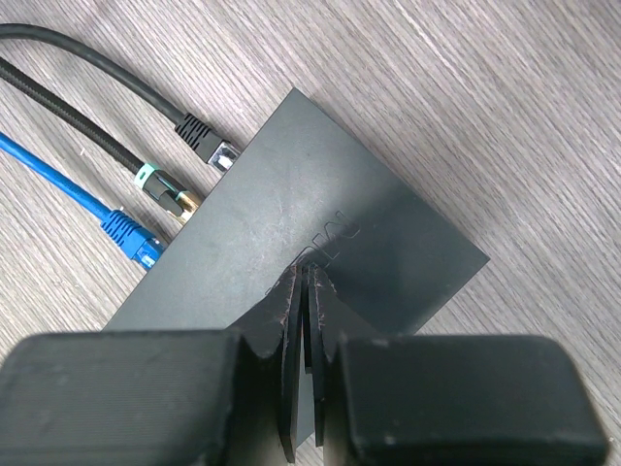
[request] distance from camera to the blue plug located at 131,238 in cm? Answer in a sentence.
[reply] As far as I can tell, the blue plug located at 131,238 is 17.2 centimetres from the camera.
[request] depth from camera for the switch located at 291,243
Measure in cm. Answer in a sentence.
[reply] The switch located at 291,243 lies at roughly 15.3 centimetres from the camera.
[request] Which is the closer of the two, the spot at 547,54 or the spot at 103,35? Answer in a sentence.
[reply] Looking at the spot at 547,54 and the spot at 103,35, what sits nearer the lens is the spot at 547,54.
